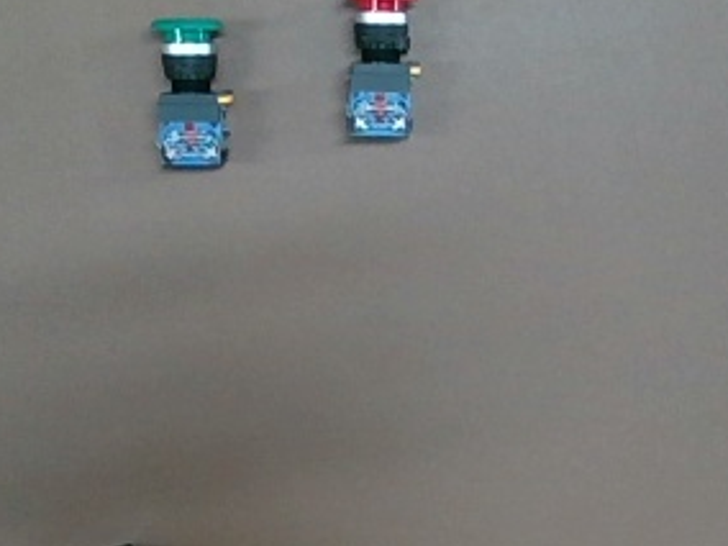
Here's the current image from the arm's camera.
Prompt: what is distance of the surface at <119, 375> to the camera
(in cm)
Response: It's roughly 60.4 cm from the lens.

Prompt: I want to know how far the surface at <339, 267> is from the camera. (in cm)
Response: Maybe 59.3 cm.

Prompt: What's the length of the vector from the surface at <424, 390> to the surface at <637, 124> in cm?
Response: Roughly 19.9 cm in a straight line.

Prompt: What's the depth to the surface at <424, 390> in cm?
Response: About 60.4 cm.

